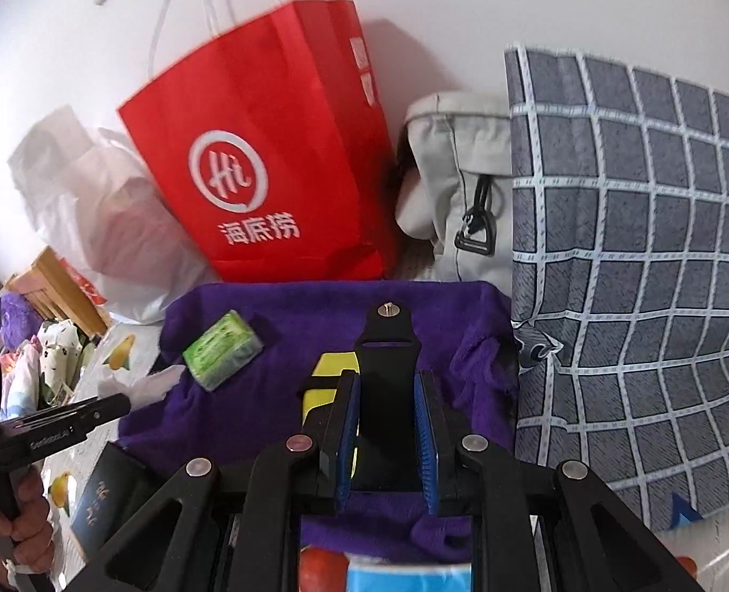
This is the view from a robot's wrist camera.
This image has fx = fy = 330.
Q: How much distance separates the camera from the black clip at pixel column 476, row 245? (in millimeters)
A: 243 mm.
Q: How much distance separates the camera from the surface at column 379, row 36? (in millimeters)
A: 250 mm.
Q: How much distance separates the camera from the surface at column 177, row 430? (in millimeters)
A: 266 mm.
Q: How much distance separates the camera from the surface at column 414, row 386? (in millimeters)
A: 111 mm.
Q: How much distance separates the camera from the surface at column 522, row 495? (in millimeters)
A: 52 mm.
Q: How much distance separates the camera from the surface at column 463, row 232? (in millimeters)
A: 250 mm.
